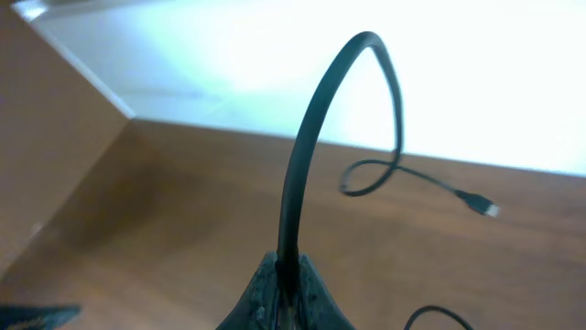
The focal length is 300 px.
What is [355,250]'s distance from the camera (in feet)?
1.734

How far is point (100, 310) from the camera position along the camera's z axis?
62.0 cm

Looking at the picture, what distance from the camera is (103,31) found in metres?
0.676

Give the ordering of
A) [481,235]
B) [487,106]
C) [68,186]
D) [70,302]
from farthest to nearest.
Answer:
[68,186] > [70,302] > [481,235] > [487,106]

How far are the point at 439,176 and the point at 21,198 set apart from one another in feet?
3.349

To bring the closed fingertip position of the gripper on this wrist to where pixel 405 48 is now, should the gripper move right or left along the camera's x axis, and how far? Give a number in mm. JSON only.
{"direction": "right", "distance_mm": 162}

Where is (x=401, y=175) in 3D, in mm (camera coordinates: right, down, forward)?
(217, 24, 583)

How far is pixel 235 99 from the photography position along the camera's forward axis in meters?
0.691

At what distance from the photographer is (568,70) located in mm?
357

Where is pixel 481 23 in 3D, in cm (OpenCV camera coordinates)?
(22.8, -16.7, 35.2)

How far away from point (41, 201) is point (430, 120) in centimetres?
100.2

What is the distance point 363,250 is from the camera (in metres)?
0.523

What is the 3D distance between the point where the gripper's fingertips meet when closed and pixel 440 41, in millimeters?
404

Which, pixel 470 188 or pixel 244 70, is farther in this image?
pixel 244 70

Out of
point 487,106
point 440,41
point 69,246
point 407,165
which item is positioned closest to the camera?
point 440,41

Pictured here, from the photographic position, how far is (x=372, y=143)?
2.061 ft

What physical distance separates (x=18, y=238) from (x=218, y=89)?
0.682m

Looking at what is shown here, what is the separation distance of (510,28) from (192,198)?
66.8cm

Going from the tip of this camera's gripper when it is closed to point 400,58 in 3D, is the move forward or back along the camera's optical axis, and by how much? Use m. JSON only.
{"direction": "forward", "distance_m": 0.339}

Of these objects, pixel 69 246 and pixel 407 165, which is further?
pixel 69 246

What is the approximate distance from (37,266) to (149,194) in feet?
1.091

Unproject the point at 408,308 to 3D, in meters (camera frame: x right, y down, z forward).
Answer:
(0.181, 0.222, 0.453)

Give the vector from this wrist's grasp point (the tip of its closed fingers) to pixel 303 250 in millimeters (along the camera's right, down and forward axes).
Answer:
(24, 129, 464)

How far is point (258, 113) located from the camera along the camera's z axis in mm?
702

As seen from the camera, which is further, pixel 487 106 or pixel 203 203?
pixel 203 203

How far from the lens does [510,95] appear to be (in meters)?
0.413

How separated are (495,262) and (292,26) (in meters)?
0.480
